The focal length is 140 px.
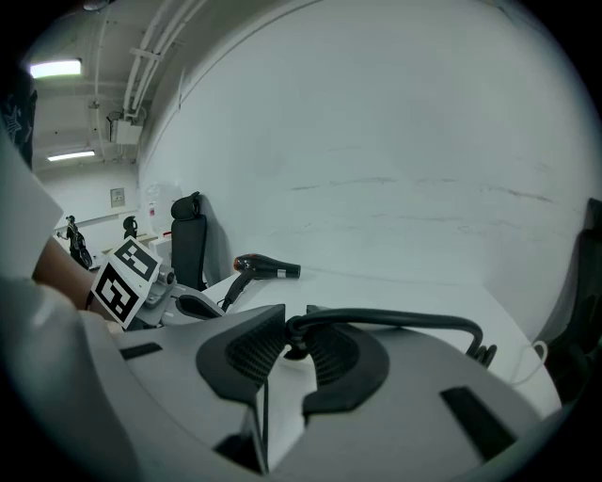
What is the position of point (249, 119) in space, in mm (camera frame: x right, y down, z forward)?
(-228, -535, 511)

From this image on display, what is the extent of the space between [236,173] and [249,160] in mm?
103

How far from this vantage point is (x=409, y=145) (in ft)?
0.978

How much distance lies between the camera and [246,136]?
0.538 metres

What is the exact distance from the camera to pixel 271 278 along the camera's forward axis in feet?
1.542

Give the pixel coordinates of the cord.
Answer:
[394,321]

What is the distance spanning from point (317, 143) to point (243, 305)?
54.0cm

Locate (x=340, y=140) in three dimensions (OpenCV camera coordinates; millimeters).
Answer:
(124, -302, 385)

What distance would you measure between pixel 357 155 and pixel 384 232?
0.242 meters

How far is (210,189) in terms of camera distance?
74.1 centimetres

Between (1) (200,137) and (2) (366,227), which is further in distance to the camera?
(1) (200,137)

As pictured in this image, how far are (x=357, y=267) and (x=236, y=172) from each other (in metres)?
0.663

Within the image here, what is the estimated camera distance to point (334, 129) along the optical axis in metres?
0.382

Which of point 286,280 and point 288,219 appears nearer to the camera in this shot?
point 286,280

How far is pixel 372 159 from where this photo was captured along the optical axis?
0.357 m

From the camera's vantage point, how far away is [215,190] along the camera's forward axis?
2.344ft

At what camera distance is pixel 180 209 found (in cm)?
76.5

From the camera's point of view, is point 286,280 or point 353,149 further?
point 286,280
